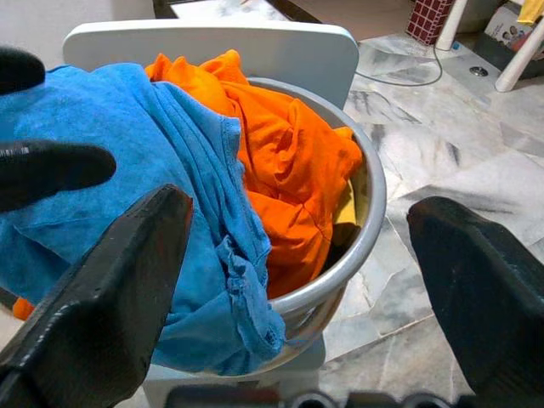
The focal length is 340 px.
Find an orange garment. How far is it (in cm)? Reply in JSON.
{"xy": [299, 161], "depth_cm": 29.6}
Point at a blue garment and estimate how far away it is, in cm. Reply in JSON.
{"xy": [163, 138], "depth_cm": 26.9}
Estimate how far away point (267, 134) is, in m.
0.296
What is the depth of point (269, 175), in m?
0.294
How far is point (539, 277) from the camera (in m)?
0.061
